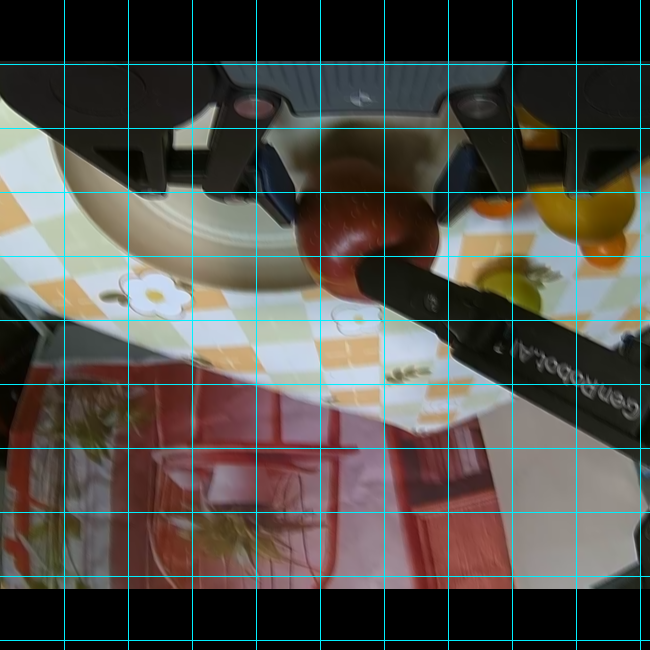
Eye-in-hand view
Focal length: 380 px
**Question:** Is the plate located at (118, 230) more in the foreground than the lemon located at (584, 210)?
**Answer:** no

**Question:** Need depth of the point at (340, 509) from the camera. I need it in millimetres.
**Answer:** 697 millimetres

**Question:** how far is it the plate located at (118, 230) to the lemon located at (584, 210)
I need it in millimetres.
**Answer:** 234 millimetres

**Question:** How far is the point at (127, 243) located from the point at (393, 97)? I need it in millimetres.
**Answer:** 172 millimetres

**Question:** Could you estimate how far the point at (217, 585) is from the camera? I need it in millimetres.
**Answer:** 611 millimetres

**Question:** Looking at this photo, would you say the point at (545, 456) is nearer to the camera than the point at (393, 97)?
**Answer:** no

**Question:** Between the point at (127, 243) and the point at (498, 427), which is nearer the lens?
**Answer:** the point at (127, 243)

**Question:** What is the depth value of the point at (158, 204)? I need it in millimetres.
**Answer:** 180 millimetres

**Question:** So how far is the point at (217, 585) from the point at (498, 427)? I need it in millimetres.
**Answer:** 888 millimetres

